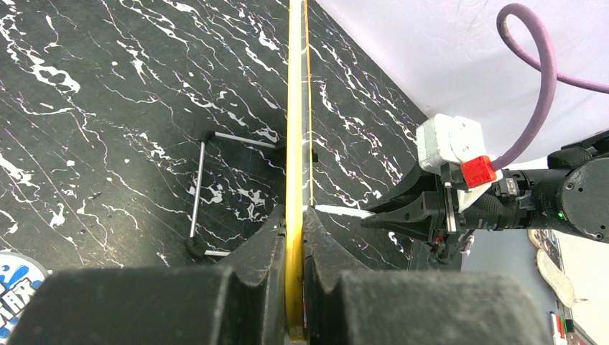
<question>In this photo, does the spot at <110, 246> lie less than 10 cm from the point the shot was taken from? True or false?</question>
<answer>False.</answer>
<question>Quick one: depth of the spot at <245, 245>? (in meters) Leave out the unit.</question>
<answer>0.093</answer>
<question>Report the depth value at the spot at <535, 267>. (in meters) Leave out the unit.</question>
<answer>0.777</answer>
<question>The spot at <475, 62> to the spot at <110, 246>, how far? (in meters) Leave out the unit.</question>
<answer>0.747</answer>
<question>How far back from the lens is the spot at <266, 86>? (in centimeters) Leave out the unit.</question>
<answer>48.8</answer>
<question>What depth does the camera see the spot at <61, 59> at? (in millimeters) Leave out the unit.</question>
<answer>329</answer>
